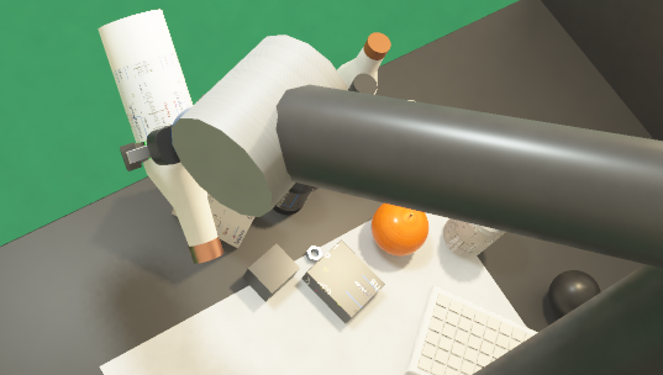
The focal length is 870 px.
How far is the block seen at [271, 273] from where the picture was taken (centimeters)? Roughly 112.0 cm from the viewpoint.
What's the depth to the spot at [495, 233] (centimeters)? The spot at [495, 233] sits about 117.8 cm away.
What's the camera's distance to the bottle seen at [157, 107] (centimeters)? Approximately 75.9 cm.
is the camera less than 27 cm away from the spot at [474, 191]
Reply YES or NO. NO
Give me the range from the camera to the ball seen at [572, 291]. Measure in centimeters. About 120.9 cm.
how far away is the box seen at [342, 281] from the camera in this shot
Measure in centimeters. It's about 115.4 cm away.
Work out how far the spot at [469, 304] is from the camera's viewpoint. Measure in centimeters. Its depth is about 121.1 cm.
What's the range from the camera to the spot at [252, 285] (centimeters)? It's 113.8 cm away.
